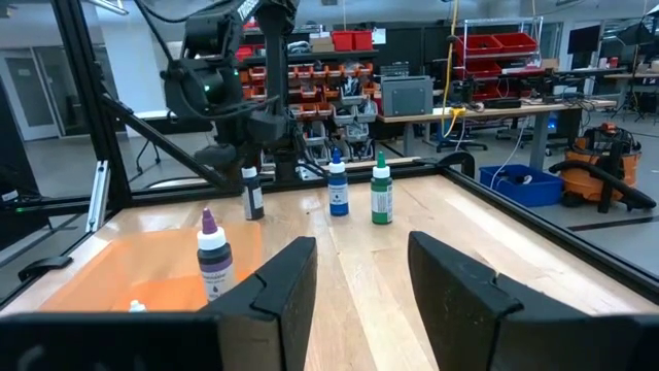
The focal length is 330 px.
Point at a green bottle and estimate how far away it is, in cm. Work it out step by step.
Location: (381, 180)
Opposite edges: (381, 152), (381, 224)
Apparent span = 224 - 152 = 72 px
Physical span ≈ 11.8 cm
Depth = focal length * physical span / apparent span = 330 * 11.8 / 72 = 54.1 cm
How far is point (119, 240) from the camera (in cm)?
41.2
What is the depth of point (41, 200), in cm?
71.5
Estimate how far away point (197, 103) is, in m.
0.446
